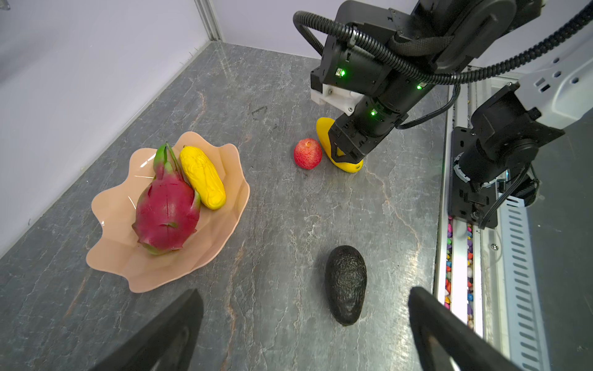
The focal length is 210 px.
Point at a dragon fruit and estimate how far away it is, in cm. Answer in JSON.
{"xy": [167, 207], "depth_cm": 30.5}
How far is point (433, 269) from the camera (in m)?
0.32
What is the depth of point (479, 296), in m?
0.30
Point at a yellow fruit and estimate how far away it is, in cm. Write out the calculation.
Pixel: (200, 172)
Edges: (186, 146), (220, 207)
Size in the image = sqrt((220 - 186)^2 + (207 - 146)^2) = 70 px
Physical size: about 12.1 cm
Depth = focal length * physical size / size in the image = 210 * 12.1 / 70 = 36.3 cm
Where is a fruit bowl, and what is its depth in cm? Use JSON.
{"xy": [118, 255], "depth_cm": 31.2}
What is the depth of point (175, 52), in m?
0.61
